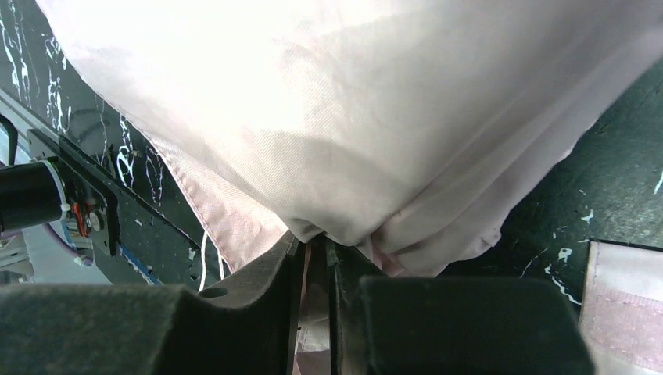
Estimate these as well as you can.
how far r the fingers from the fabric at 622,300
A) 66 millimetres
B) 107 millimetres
B
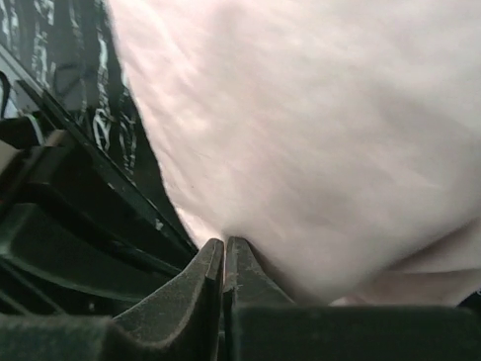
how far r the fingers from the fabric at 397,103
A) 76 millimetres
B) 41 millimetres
A
